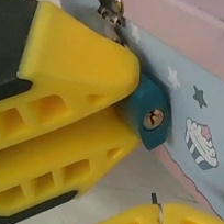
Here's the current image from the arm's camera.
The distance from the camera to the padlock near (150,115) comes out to 141mm.
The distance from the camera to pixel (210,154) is 126mm.
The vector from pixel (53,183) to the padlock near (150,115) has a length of 43mm.
